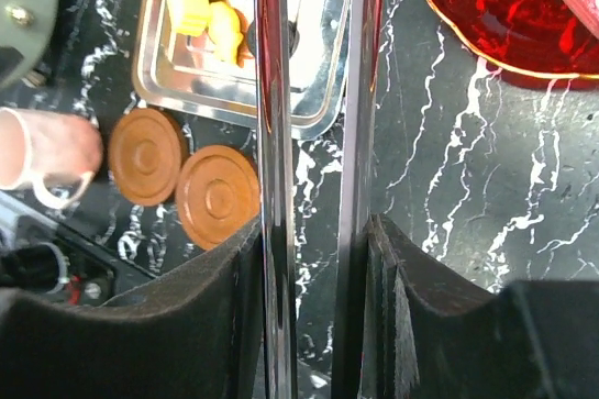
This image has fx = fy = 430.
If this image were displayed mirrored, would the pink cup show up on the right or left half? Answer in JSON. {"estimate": "right"}
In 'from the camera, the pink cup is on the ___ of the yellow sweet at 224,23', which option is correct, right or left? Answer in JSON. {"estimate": "left"}
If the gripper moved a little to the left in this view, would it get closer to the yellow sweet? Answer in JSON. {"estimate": "yes"}
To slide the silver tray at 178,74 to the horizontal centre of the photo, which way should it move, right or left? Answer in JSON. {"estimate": "right"}
